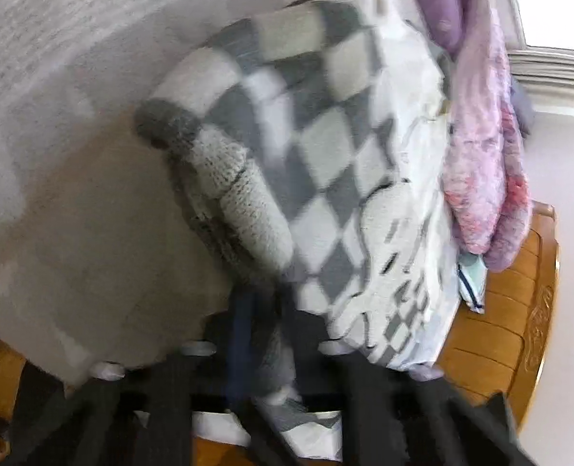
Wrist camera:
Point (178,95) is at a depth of 89 millimeters.
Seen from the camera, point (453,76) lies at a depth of 437 millimeters.
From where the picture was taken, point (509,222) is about 645 millimeters away.
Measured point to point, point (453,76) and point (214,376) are 601 millimeters apart.
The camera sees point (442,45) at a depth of 433 millimeters.
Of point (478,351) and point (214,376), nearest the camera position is point (214,376).
